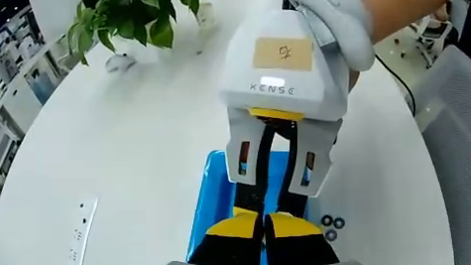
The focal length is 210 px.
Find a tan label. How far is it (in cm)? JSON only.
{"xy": [274, 53], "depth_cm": 8.8}
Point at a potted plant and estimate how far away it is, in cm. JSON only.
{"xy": [135, 9], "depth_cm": 34.7}
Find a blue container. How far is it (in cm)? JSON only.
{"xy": [214, 206], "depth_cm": 24.5}
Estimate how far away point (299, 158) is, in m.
0.153
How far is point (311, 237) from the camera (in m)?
0.078
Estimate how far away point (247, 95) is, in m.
0.092
